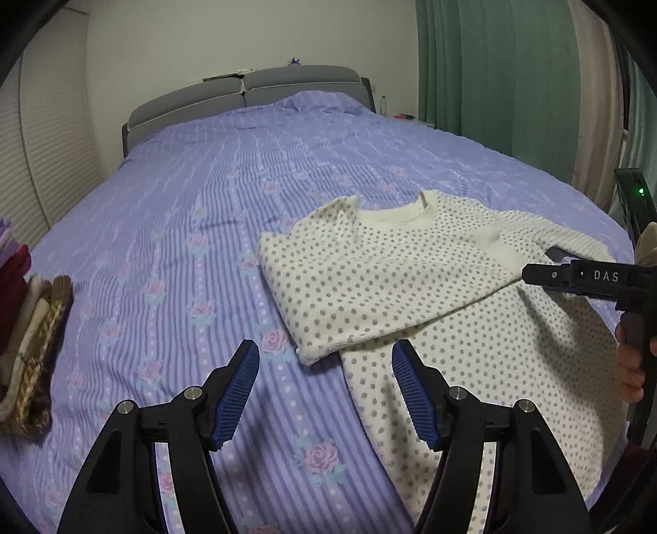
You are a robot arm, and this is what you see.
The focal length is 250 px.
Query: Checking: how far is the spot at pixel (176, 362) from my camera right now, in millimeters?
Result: 149 mm
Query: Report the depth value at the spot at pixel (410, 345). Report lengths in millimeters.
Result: 106 mm
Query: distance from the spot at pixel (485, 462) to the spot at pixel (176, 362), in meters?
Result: 0.211 m
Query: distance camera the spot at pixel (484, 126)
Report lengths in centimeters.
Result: 120.4 cm
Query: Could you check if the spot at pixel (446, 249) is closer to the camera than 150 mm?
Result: no
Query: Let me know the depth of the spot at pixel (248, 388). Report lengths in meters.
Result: 0.101 m
